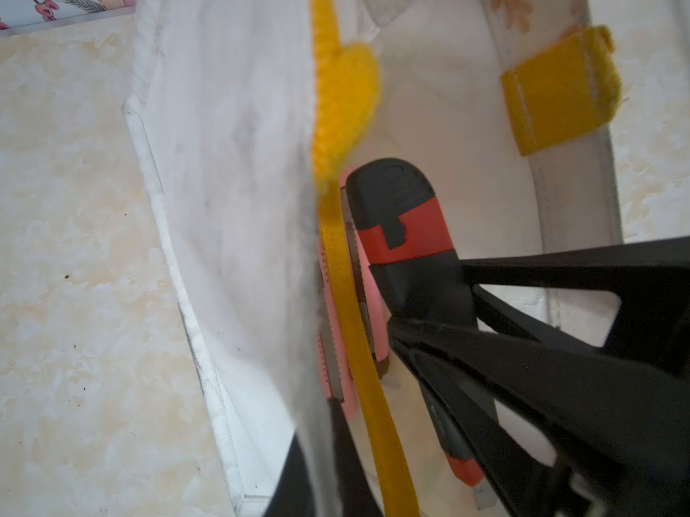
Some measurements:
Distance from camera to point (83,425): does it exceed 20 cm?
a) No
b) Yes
b
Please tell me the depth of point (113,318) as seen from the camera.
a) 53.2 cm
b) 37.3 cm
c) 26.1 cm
c
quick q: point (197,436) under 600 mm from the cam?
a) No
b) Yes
b
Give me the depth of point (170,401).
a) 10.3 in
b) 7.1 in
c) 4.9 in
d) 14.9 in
a
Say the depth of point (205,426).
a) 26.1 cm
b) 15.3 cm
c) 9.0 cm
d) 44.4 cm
a
